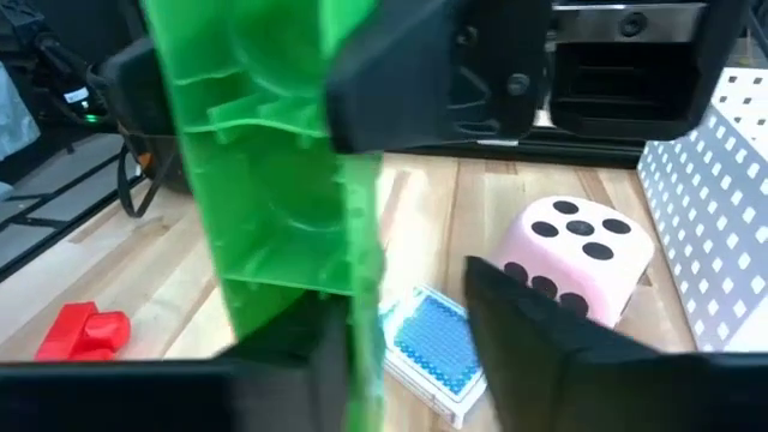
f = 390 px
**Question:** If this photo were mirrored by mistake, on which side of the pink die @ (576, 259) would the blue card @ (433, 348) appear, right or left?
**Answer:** Right

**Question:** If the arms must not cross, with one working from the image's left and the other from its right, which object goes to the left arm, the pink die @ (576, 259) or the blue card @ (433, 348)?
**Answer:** The blue card

